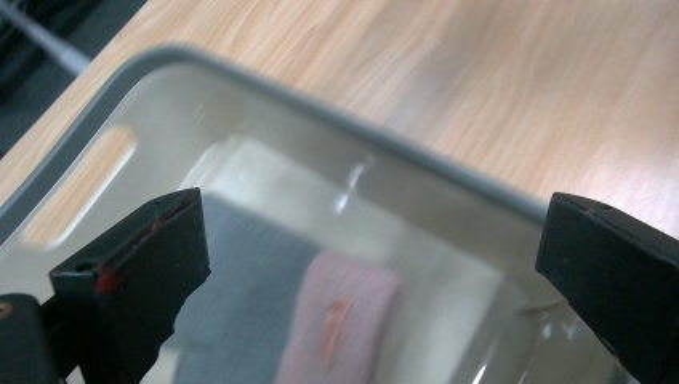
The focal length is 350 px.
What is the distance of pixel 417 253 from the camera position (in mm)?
210

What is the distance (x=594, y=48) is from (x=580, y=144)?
7.6cm

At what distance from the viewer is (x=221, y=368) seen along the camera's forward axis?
20.7cm

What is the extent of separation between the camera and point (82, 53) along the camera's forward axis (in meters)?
1.272

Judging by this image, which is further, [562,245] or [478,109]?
[478,109]

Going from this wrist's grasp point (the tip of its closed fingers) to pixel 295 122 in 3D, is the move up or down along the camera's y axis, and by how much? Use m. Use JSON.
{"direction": "up", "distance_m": 0.044}

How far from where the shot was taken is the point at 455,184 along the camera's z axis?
14.1cm

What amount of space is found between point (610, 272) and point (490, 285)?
0.137 metres

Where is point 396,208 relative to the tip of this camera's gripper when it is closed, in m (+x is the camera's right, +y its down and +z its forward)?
(0.026, 0.003, 0.102)

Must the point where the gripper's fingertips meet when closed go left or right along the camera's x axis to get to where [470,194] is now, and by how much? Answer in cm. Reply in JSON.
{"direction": "right", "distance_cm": 4.3}

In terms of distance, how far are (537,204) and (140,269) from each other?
12.7 centimetres

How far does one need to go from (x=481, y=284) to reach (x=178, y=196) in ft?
0.567

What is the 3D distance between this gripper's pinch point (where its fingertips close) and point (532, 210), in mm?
62

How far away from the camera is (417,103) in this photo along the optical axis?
249 millimetres

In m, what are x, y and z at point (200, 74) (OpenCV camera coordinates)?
(-0.080, -0.068, 0.199)

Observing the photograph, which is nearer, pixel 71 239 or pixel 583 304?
pixel 583 304

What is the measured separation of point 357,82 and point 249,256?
0.497 ft

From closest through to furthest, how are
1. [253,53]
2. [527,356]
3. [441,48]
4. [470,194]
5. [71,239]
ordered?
[470,194] < [527,356] < [71,239] < [441,48] < [253,53]

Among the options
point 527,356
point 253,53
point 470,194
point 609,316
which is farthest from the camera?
point 253,53

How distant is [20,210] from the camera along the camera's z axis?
0.584 ft

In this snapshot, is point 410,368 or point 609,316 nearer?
point 609,316

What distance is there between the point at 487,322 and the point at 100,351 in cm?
18.4

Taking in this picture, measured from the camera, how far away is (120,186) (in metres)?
0.221

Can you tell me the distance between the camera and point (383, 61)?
268 millimetres

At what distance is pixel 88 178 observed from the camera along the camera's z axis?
0.664ft

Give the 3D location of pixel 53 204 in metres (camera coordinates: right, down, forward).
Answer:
(-0.160, 0.006, 0.193)

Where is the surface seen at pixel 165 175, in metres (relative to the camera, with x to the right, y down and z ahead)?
(-0.123, -0.012, 0.245)
